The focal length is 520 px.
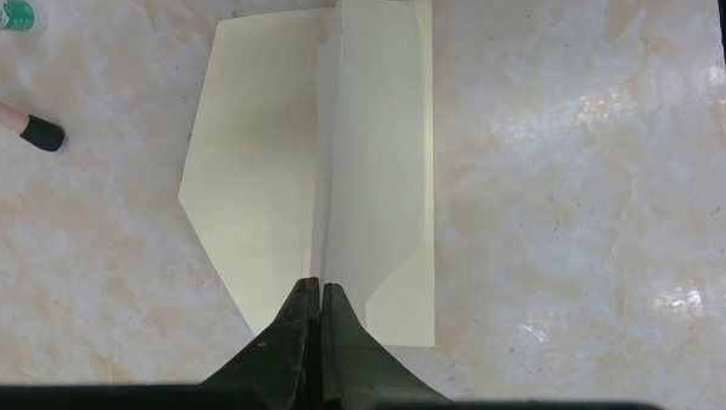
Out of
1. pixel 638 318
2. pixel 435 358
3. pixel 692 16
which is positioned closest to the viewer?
pixel 692 16

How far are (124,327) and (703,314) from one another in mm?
400

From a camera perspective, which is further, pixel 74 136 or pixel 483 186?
pixel 74 136

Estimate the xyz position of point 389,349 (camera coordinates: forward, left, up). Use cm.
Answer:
(35.9, -1.8, -10.0)

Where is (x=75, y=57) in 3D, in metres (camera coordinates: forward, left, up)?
(0.344, 0.197, 0.102)

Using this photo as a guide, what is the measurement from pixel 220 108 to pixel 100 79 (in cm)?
9.1

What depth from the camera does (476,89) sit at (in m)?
0.307

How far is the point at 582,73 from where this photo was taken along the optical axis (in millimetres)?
296

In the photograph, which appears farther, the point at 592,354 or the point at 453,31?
the point at 592,354

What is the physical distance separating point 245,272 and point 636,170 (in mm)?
250

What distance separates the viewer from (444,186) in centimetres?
32.4

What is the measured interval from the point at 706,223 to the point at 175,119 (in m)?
0.327

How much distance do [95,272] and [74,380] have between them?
114mm

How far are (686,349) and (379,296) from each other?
7.39 inches

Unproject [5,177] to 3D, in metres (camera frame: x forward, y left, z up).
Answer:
(0.379, 0.277, 0.022)

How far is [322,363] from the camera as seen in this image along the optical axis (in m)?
0.089

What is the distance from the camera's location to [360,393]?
0.072 m

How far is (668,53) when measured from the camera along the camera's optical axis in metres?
0.287

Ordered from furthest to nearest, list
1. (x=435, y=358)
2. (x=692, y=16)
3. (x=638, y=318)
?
1. (x=435, y=358)
2. (x=638, y=318)
3. (x=692, y=16)

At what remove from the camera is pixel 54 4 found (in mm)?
336

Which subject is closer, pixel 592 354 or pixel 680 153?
pixel 680 153

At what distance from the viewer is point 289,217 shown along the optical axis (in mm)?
346

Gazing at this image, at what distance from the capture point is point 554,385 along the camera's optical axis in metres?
0.346
